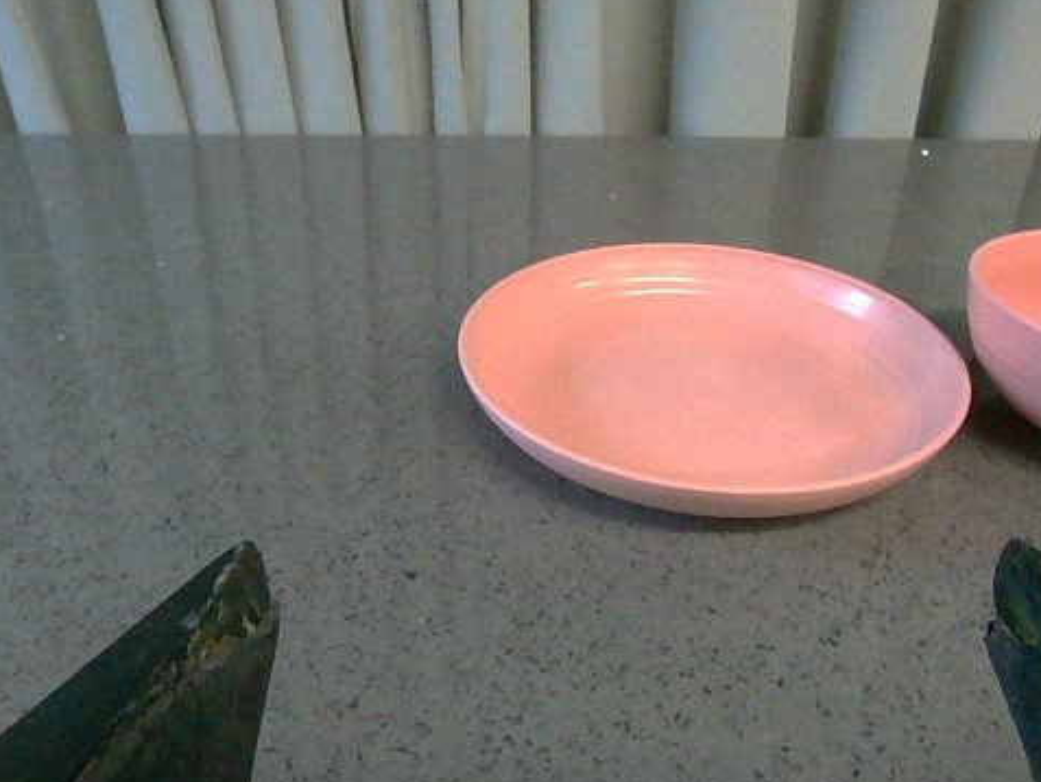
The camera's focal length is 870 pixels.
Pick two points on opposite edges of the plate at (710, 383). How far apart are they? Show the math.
Physical span: about 18.3 cm
Edges: (465, 380), (970, 380)
Span in the image = 970 - 465 = 505 px
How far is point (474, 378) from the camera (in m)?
0.310
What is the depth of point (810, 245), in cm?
51.8
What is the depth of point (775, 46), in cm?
68.5
